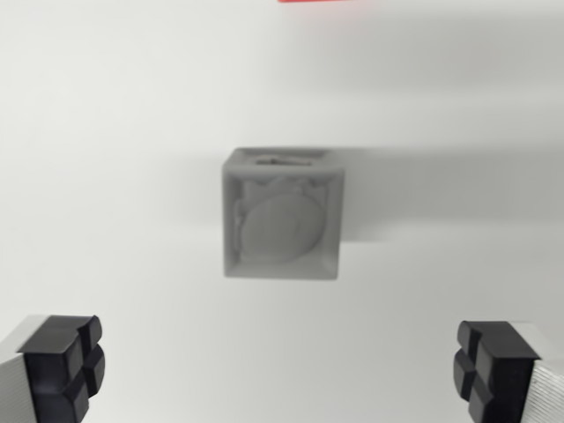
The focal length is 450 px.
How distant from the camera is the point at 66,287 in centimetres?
26.6

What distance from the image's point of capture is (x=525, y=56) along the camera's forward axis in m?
0.227

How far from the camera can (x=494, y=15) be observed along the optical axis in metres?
0.221

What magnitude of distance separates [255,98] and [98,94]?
8.1 centimetres

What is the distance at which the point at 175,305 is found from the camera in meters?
0.269

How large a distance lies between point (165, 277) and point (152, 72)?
0.377 ft

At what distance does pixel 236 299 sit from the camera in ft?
0.878

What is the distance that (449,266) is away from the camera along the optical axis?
261 mm

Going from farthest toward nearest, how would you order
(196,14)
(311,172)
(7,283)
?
(7,283) > (196,14) > (311,172)

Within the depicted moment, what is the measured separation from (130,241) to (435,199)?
0.572 feet

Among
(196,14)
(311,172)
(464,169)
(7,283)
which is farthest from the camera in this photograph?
(7,283)

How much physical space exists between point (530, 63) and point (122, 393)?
0.995 ft

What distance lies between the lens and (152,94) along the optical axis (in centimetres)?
23.3

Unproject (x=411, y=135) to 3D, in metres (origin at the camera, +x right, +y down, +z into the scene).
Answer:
(0.066, -0.042, 0.239)

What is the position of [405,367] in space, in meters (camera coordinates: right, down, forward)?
(0.073, 0.096, 0.280)

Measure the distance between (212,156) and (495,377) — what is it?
0.185m

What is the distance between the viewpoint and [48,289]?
10.49 inches

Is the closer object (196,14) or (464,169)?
(196,14)

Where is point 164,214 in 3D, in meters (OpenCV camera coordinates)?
(-0.070, 0.001, 0.253)

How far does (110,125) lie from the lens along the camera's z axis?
9.38 inches

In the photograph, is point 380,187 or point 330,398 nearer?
point 380,187

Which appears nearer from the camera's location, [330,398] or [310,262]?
[310,262]

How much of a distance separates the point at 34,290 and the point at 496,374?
0.858 feet
